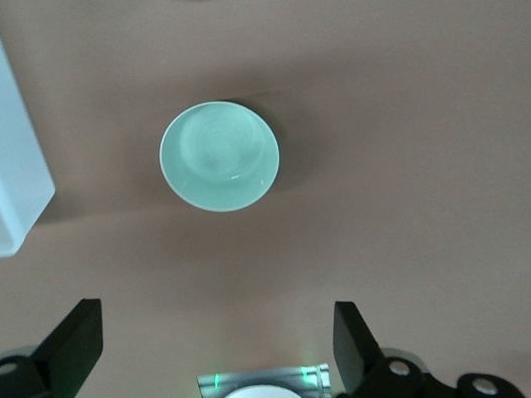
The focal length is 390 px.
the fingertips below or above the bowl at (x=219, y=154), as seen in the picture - below
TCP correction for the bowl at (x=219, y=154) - left 0.7 inches and up 1.7 inches
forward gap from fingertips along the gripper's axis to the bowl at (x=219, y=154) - 11.2 inches
